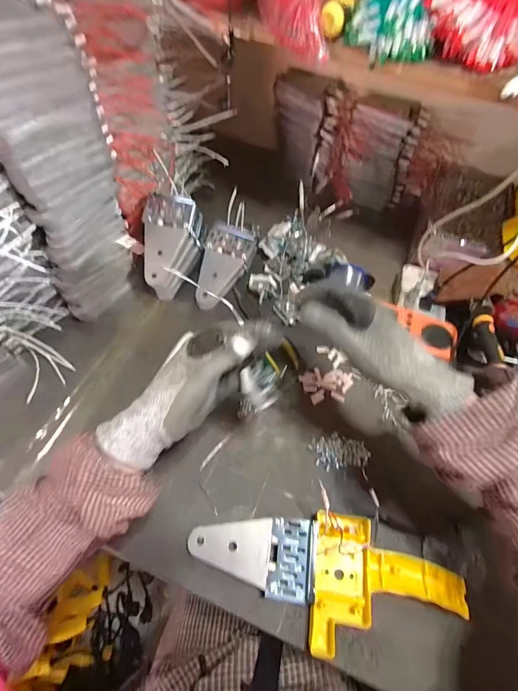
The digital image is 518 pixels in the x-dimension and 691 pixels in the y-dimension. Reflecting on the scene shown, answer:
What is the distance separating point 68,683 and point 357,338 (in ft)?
3.788

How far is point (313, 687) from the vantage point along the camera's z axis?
42.8cm

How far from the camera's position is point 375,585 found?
37.1cm

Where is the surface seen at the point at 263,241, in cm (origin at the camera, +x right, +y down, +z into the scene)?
(0.8, -18.0, 60.5)

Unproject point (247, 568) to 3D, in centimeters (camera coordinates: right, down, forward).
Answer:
(-1.2, 24.0, 37.5)

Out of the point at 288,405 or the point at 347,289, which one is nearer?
the point at 347,289

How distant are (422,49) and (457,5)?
0.039m

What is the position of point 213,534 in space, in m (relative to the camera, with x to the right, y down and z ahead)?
(-0.052, 0.213, 0.394)

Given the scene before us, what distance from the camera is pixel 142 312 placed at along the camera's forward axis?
55.3cm

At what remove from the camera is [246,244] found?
571 mm

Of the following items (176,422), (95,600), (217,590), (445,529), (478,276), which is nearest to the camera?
(176,422)

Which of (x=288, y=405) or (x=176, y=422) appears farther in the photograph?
(x=288, y=405)

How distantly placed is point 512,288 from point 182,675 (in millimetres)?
698

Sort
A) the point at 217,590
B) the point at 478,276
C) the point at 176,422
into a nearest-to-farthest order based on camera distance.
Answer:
the point at 176,422, the point at 217,590, the point at 478,276

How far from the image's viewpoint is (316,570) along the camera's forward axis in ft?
1.287

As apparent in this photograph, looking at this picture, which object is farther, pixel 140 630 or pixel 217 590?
pixel 140 630

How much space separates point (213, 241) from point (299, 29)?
28.8 centimetres

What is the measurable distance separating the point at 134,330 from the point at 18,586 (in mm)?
335

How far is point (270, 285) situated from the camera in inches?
21.83

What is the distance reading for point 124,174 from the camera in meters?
0.499

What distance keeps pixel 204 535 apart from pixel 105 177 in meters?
0.441

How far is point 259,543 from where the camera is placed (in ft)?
1.268

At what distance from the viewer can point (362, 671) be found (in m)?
0.347
